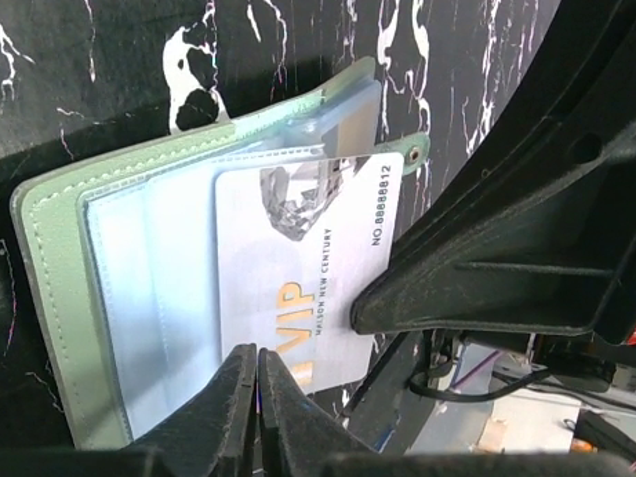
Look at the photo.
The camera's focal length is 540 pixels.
What forward distance along the tool axis separates the fingertips from the glossy pale VIP card @ 305,228?
Answer:
0.027 m
What lateral correction lines the TCP up with the glossy pale VIP card @ 305,228?
Answer:
0.013 m to the right
